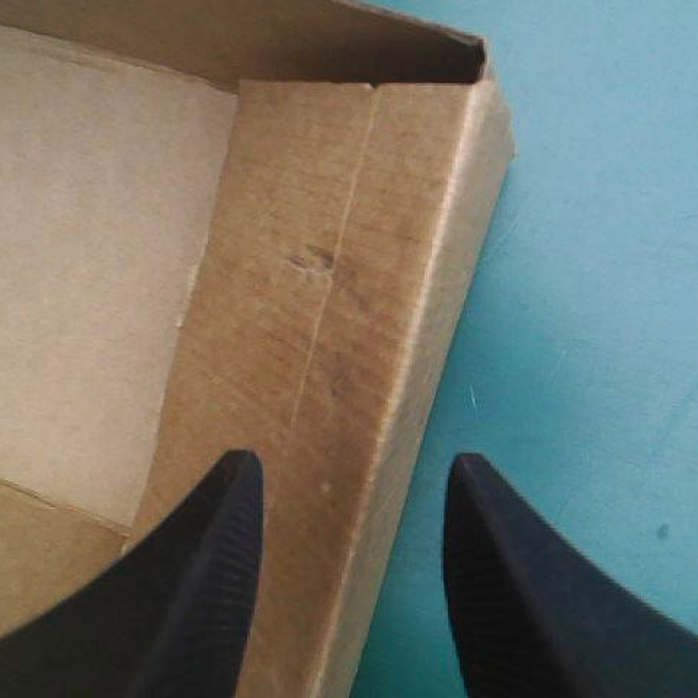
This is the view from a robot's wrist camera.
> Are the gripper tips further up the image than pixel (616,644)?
Yes.
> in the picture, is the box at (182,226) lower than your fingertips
No.
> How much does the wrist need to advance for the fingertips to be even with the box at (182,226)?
Estimated 16.1 cm.
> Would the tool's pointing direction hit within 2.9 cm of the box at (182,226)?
No.
